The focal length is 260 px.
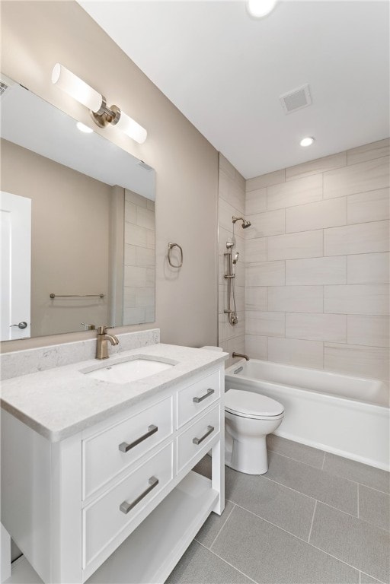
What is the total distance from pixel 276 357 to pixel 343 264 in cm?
118

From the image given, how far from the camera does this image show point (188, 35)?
1.42 metres

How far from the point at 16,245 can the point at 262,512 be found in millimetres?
1804

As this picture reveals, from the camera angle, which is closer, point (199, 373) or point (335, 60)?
point (199, 373)

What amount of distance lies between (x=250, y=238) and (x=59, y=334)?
242 centimetres

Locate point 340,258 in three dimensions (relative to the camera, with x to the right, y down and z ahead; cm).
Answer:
(142, -32, 253)

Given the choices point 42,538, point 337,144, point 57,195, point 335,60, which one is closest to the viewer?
point 42,538

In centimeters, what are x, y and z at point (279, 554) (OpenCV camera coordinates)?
(39, 120, 118)

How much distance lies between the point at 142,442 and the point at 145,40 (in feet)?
6.56

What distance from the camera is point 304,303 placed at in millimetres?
2711

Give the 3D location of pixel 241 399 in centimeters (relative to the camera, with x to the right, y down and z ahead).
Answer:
(33, 78, 186)

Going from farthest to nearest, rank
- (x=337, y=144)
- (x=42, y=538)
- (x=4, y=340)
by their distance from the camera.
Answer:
(x=337, y=144)
(x=4, y=340)
(x=42, y=538)

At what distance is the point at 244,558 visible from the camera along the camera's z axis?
3.80 ft

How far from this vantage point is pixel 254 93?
1810mm

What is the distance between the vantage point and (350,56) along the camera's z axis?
1529mm

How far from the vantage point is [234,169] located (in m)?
2.86

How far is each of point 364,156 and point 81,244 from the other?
2665 millimetres

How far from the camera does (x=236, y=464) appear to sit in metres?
1.77

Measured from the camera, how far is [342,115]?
6.68 ft

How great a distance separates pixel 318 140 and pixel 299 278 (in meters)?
1.30

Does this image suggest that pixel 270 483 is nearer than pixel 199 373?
No

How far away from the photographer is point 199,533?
4.19ft

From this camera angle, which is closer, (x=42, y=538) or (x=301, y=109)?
(x=42, y=538)
